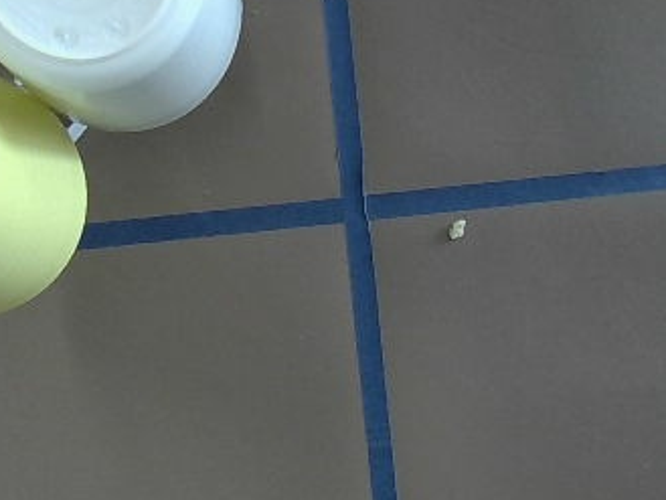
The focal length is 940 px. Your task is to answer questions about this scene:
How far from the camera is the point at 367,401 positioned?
366mm

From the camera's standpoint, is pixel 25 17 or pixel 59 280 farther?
pixel 59 280

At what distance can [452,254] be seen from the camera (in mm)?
370

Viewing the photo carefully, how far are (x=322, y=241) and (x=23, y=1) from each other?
17.8cm

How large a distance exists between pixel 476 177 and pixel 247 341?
0.11m

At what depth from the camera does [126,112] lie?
0.25 meters

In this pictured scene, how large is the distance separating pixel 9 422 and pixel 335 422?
0.413 ft

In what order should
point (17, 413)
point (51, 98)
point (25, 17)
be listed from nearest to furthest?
point (25, 17) → point (51, 98) → point (17, 413)

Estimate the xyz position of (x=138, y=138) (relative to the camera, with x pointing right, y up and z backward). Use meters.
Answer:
(-0.074, 0.042, -0.363)

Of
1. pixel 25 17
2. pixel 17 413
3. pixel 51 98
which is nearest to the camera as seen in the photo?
pixel 25 17

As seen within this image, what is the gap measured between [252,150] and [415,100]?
66mm

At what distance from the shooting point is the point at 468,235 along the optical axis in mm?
371

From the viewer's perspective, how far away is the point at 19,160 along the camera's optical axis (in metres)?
0.23

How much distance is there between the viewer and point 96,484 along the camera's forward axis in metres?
0.36

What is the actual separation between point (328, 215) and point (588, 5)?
12.9 cm

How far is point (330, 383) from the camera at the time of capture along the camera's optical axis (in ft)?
1.20

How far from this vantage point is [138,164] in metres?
0.36

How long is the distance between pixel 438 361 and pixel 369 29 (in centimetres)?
13.1

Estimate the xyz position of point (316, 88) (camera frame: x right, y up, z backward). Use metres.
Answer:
(-0.006, 0.062, -0.369)

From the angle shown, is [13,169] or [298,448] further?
[298,448]

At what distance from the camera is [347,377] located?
365 millimetres

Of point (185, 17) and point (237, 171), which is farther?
point (237, 171)

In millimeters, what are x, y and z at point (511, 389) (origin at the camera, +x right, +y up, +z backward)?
(70, -55, -370)
